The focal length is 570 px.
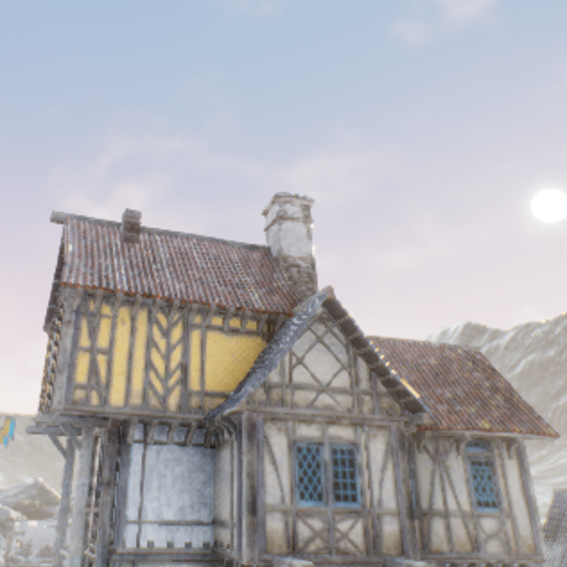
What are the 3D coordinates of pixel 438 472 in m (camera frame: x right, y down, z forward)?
(3.84, 4.89, 16.51)

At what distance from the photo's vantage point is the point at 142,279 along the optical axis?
1536cm

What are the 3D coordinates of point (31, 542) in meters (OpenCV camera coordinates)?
(-19.39, 19.64, 43.28)

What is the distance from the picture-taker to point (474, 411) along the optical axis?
58.1 ft

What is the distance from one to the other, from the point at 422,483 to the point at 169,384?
7.02 metres

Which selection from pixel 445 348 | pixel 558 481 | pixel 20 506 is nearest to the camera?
pixel 445 348

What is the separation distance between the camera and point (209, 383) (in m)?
15.3

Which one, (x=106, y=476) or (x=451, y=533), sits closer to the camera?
(x=106, y=476)

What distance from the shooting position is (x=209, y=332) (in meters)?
15.8

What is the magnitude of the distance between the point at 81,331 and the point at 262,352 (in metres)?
4.91

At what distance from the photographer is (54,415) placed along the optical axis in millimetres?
13819

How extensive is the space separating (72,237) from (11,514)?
46172mm

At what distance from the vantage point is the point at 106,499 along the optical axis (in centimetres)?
1399

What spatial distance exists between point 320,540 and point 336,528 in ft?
1.55

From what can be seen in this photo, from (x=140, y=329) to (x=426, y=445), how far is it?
8207mm

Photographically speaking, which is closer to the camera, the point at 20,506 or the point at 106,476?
the point at 106,476

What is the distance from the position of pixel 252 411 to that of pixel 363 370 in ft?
10.6

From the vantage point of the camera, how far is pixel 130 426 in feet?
47.0

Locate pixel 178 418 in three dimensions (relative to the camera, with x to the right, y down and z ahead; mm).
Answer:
(-2775, 3413, 14694)

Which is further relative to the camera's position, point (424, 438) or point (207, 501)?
point (424, 438)

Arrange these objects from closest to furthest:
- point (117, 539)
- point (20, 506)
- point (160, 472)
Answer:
1. point (117, 539)
2. point (160, 472)
3. point (20, 506)

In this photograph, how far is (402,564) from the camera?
43.3ft

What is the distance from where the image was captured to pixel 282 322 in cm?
1692
